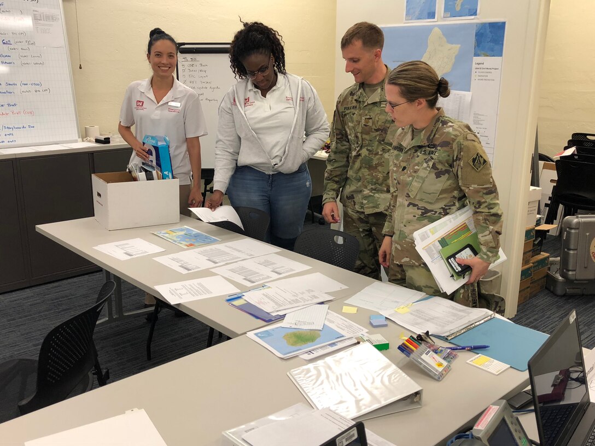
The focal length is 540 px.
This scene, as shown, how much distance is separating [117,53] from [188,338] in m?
2.68

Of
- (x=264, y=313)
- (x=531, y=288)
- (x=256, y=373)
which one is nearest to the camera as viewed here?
(x=256, y=373)

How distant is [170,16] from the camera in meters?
4.88

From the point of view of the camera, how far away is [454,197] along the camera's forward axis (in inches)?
79.2

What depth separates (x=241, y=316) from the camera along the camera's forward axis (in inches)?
72.3

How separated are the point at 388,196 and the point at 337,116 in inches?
19.6

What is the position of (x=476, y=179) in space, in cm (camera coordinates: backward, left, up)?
(-189, -63, 16)

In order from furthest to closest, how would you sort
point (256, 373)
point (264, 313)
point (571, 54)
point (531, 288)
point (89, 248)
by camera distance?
1. point (571, 54)
2. point (531, 288)
3. point (89, 248)
4. point (264, 313)
5. point (256, 373)

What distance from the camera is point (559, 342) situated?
125cm

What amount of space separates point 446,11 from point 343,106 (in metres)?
1.08

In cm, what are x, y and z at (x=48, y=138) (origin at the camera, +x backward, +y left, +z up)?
(-410, 189, 65)

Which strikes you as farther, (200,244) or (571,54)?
(571,54)

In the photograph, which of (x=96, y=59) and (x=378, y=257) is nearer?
(x=378, y=257)

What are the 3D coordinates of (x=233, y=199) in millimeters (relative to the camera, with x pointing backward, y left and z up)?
(-3025, 358, 131)

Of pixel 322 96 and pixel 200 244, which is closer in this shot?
pixel 200 244

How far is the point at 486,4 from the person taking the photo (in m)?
3.03

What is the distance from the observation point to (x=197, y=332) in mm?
3297

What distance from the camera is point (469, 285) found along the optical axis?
80.5 inches

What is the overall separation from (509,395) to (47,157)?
3500mm

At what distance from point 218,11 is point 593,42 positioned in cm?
387

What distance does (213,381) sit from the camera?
1451 millimetres

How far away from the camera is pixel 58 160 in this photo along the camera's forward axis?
3.90 meters

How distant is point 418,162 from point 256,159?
105 centimetres
